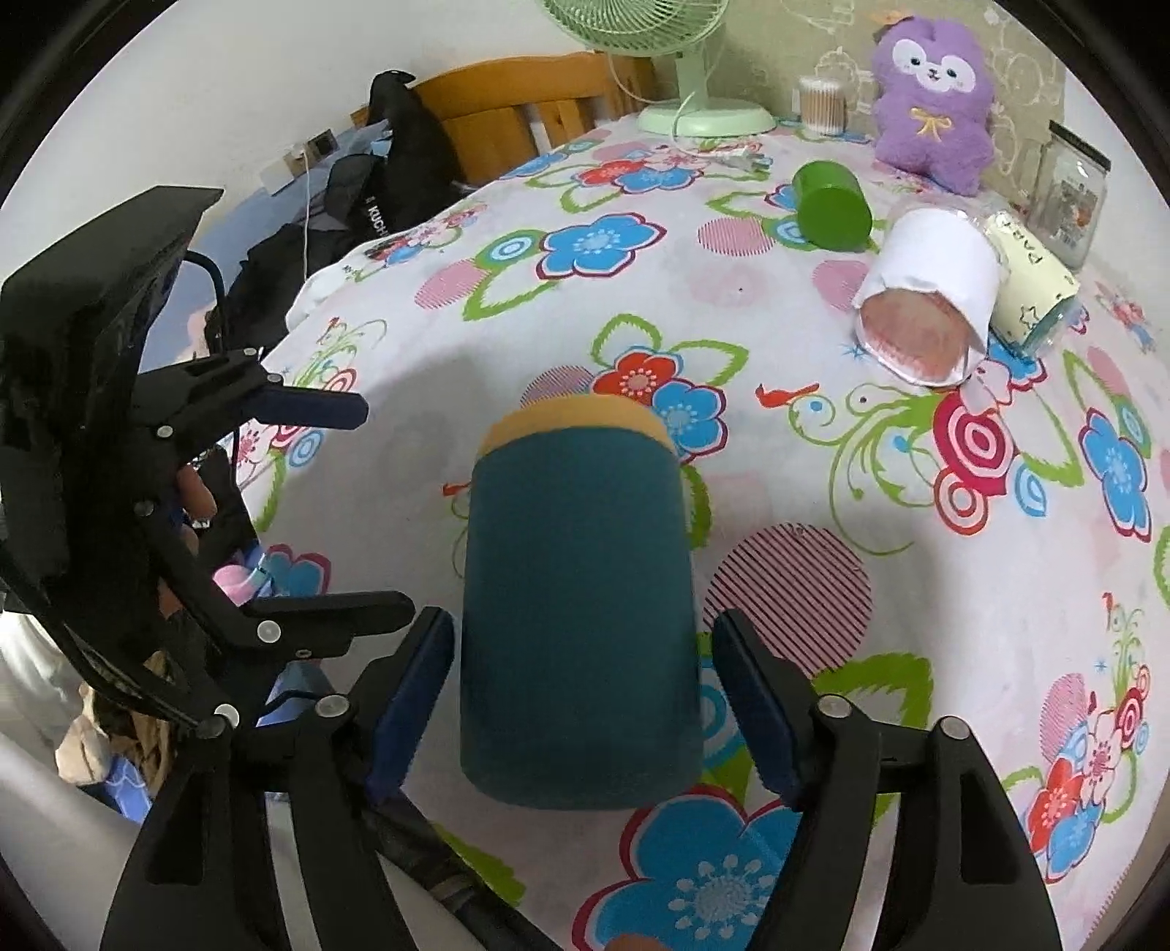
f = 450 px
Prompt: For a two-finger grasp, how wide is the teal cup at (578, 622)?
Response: The estimated width of the teal cup at (578, 622) is 6.0 centimeters.

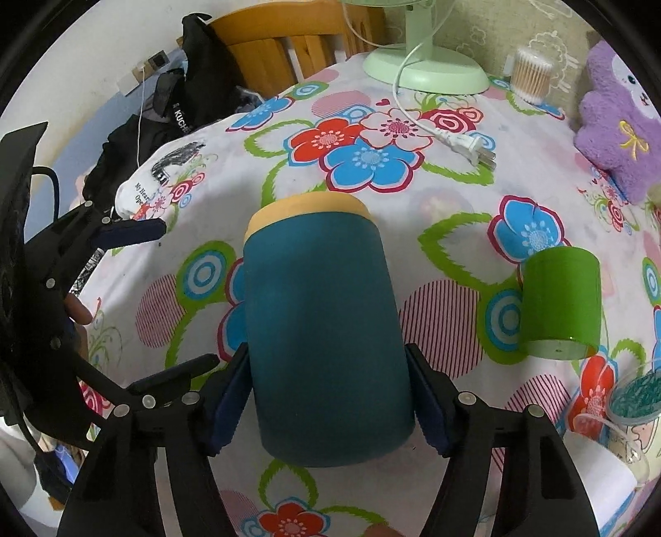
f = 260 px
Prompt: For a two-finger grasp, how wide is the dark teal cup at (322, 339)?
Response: The estimated width of the dark teal cup at (322, 339) is 6.1 centimeters.

